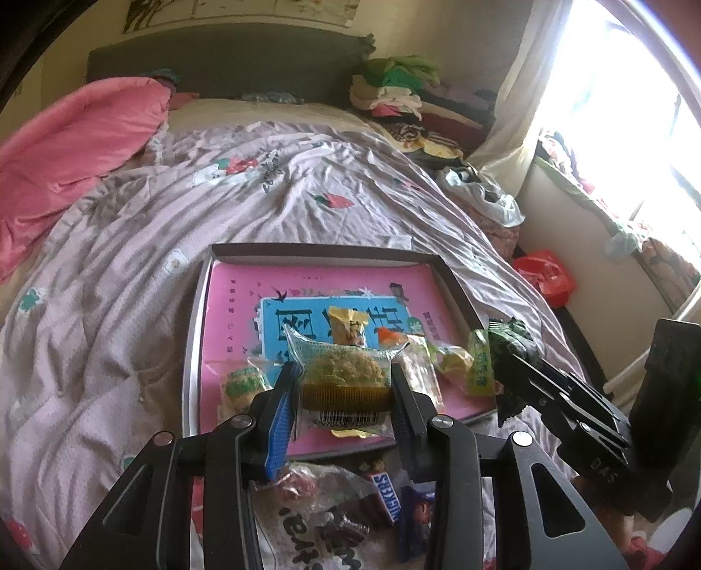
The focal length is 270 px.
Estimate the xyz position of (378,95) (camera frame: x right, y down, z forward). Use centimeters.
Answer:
(19.7, -121.0, 125.6)

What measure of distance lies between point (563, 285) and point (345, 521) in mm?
1513

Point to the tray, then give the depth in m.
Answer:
(200, 324), 0.233 m

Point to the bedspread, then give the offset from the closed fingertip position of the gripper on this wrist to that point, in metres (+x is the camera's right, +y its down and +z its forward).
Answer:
(131, 245), offset (-0.272, -0.105, 0.129)

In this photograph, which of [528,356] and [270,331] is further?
[270,331]

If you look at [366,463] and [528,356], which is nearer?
[528,356]

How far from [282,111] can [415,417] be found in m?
1.451

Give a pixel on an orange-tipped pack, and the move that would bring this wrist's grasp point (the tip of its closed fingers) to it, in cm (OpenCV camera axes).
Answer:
(416,364), offset (6.7, 2.4, 11.0)

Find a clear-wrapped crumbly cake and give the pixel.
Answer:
(344,373)

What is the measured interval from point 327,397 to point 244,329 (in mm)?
180

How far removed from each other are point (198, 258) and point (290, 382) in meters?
0.255

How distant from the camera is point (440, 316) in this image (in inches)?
12.71

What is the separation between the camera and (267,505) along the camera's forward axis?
0.152 meters

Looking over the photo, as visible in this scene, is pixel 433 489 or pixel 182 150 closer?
pixel 433 489

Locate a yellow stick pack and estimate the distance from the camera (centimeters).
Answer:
[348,327], 23.2 centimeters

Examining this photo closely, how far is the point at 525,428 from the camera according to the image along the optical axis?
0.236 metres

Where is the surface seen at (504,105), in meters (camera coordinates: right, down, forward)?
(1.029, -1.255, 1.176)

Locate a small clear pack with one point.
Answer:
(241, 386)

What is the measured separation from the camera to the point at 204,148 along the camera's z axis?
0.509 metres

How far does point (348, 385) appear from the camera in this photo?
9.8 centimetres

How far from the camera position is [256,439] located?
73 millimetres

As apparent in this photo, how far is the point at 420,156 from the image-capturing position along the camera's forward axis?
140.0 cm

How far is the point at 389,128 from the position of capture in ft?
4.316
